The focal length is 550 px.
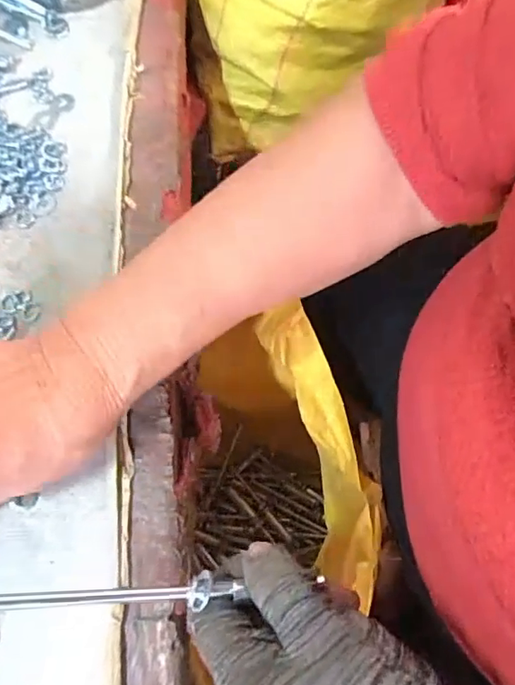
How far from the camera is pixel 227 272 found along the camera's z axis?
0.956 ft

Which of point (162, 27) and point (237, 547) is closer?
point (162, 27)

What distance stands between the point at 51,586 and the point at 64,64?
37.6 cm

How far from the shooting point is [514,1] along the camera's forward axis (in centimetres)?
23.4

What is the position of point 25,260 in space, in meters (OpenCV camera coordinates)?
(-0.151, -0.051, 0.382)

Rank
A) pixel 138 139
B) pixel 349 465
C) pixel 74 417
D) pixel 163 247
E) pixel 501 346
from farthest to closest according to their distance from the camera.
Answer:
pixel 138 139
pixel 349 465
pixel 163 247
pixel 74 417
pixel 501 346

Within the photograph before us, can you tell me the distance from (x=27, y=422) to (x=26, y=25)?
1.148 ft

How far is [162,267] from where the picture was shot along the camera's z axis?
11.63 inches

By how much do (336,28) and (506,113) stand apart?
0.316 m

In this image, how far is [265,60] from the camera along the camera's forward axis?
523 millimetres

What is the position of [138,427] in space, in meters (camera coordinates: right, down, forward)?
(-0.069, 0.052, 0.327)

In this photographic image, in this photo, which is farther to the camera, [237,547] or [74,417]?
[237,547]

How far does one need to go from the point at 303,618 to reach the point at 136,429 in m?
0.155

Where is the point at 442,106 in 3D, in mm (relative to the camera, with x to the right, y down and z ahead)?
(85, -106, 253)

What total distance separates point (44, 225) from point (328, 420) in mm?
235

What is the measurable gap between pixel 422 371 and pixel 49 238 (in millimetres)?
262

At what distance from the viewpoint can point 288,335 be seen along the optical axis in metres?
0.421

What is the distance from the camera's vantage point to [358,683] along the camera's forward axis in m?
0.195

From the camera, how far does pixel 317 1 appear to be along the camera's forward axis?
47.8 centimetres

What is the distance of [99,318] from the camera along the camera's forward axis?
0.288 metres

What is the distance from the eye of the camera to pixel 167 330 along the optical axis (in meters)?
0.282

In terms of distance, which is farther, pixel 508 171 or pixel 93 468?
pixel 93 468

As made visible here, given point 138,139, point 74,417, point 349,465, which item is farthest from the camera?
point 138,139
